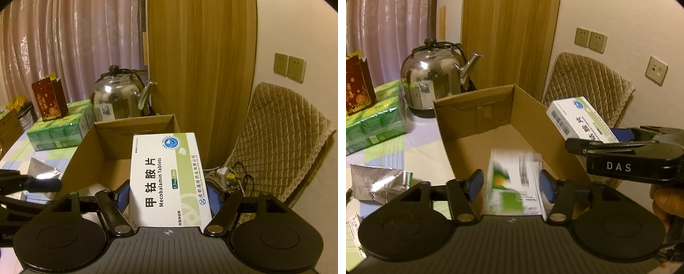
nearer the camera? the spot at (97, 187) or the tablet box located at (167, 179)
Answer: tablet box located at (167, 179)
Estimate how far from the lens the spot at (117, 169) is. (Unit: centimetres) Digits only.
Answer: 41.3
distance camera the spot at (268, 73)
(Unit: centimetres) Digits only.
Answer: 53.0
